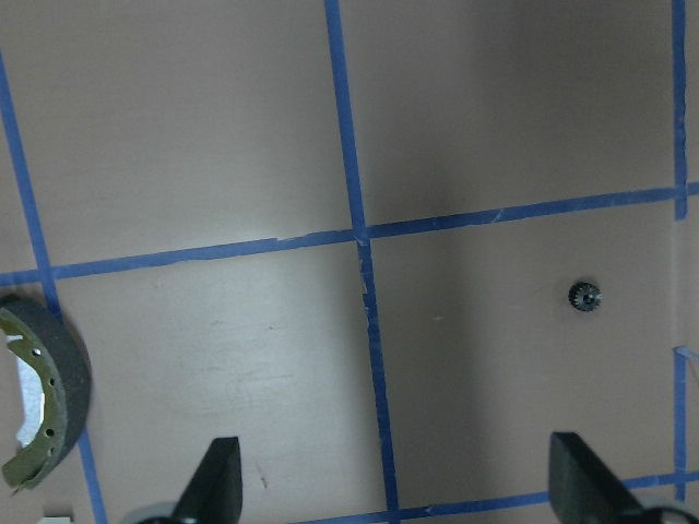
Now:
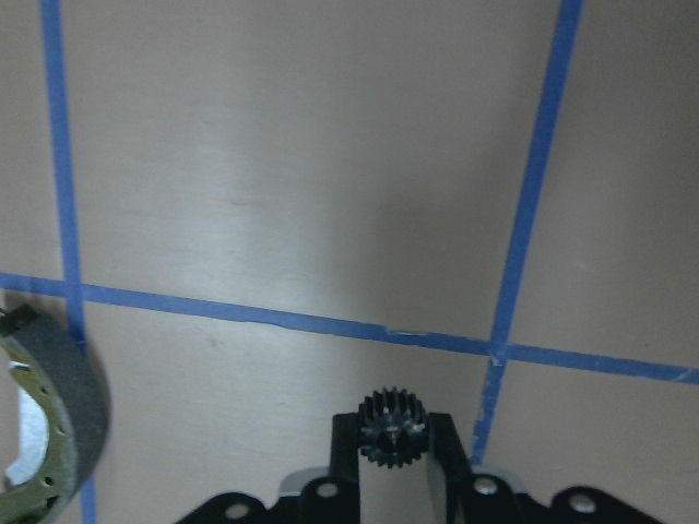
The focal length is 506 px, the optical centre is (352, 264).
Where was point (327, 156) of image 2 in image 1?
[199, 126]
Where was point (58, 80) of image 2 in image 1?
[9, 123]
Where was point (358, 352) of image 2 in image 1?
[262, 263]
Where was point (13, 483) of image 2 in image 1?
[23, 444]
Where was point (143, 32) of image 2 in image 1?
[60, 77]
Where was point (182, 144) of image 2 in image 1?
[101, 144]
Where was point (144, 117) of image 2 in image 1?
[71, 132]
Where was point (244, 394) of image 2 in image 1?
[188, 322]
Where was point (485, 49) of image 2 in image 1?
[280, 30]
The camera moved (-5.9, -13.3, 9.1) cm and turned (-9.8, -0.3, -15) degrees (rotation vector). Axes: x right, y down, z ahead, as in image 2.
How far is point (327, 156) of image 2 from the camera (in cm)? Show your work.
Match in image 1: (199, 126)
Lens distortion: small
Without the rotation = (199, 126) rotated by (9.8, 0.3, 15) degrees = (247, -10)
Disparity in y = -10 - 156 = -166 px
Pixels from centre = -10 - 264 = -274 px
Depth = (focal length * move down - pixels from centre * move ahead) / disparity = (506 * (-13.3) - (-274) * 9.1) / (-166) = (-6729.8 - (-2493.4)) / (-166) = -4236.4 / (-166) = 25.5 cm
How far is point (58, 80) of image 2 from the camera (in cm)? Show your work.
Match in image 1: (9, 123)
Lens distortion: small
Without the rotation = (9, 123) rotated by (9.8, 0.3, 15) degrees = (49, -68)
Disparity in y = -68 - 80 = -148 px
Pixels from centre = -68 - 264 = -332 px
Depth = (focal length * move down - pixels from centre * move ahead) / disparity = (506 * (-13.3) - (-332) * 9.1) / (-148) = (-6729.8 - (-3021.2)) / (-148) = -3708.6 / (-148) = 25.1 cm
